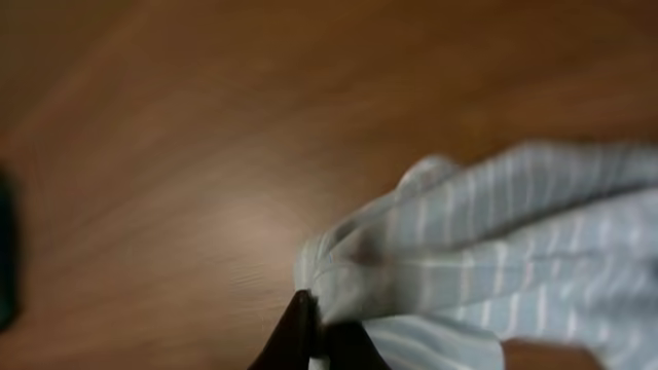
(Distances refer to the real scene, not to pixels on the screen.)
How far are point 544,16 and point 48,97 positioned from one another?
563mm

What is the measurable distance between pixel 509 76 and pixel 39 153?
56.2 cm

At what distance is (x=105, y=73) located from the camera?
15.10 inches

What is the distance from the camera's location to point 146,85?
13.57 inches

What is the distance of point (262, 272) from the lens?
260 mm

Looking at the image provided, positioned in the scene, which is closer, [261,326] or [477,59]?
[477,59]

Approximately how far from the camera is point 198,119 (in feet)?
0.996

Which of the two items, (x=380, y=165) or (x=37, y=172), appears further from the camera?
(x=37, y=172)

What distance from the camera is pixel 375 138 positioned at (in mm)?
221

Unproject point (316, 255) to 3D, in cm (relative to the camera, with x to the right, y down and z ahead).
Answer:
(-0.7, 5.0, 23.4)

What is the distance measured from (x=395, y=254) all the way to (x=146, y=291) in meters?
0.258

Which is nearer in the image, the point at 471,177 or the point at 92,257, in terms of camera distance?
the point at 471,177

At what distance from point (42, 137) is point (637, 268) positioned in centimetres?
61.7

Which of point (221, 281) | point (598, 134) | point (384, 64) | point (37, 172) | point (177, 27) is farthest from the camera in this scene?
point (37, 172)

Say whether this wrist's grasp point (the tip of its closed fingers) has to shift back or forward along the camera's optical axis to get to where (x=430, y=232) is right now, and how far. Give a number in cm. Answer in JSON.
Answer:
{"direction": "forward", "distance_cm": 10.3}

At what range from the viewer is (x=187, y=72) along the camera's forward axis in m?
0.315

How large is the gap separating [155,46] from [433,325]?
0.358 m

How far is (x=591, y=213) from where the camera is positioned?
16.0 centimetres

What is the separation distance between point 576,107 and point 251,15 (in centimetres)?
24.4

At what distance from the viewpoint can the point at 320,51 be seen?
245 millimetres

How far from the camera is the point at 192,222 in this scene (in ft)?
0.984

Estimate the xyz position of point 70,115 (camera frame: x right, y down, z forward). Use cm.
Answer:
(-32.3, -8.6, 41.7)

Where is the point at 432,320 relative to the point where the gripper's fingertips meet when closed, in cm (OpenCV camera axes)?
(6.3, 4.5, 10.0)

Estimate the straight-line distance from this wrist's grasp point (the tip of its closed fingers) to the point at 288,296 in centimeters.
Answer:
16.3

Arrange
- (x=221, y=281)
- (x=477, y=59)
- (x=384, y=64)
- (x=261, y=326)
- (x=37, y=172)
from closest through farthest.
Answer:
1. (x=477, y=59)
2. (x=384, y=64)
3. (x=261, y=326)
4. (x=221, y=281)
5. (x=37, y=172)

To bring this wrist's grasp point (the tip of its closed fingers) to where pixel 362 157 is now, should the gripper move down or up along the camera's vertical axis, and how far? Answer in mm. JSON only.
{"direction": "up", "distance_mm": 52}

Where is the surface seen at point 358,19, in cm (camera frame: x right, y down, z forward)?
(2.3, -11.5, 23.2)
